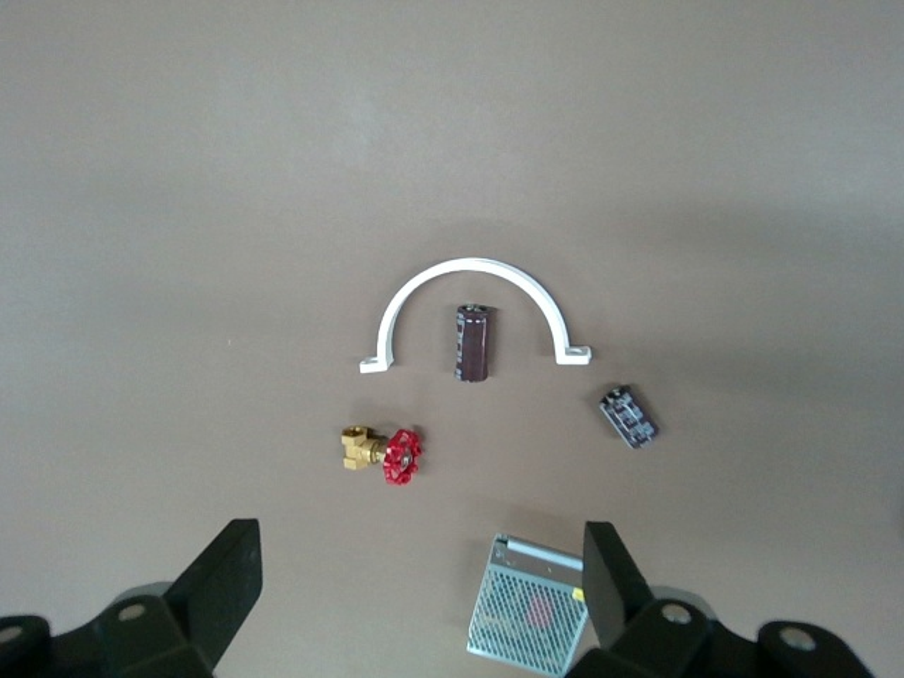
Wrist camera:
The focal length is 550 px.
Query: To shrink the gap between the capacitor at pixel (472, 342) and the small dark component at pixel (627, 415), which way in the picture should the capacitor at pixel (472, 342) be slid, right or left? Answer in JSON.
Result: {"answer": "right"}
Query: In this frame rotated by 180 degrees, is the small dark component at pixel (627, 415) to the right or left of the red-handled brass valve at pixel (389, 452)? Answer in JSON.
Result: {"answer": "left"}
